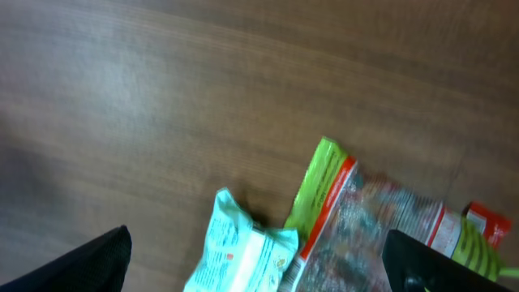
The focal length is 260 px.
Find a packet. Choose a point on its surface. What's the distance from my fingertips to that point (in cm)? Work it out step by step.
Where the fingertips would meet: at (256, 242), depth ≈ 9.5 cm
Packet: at (249, 252), depth ≈ 20.6 cm
Forward = object depth − fingertip depth = 20.6 − 9.5 = 11.1 cm
Right of the fingertips ≈ -0.6 cm
Down from the fingertips ≈ 4.9 cm
Total distance = √(forward² + right² + down²) = √(11.1² + (-0.6)² + 4.9²) = 12.1 cm
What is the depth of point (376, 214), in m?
0.200
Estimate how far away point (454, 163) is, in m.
0.226
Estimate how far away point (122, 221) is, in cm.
24.6
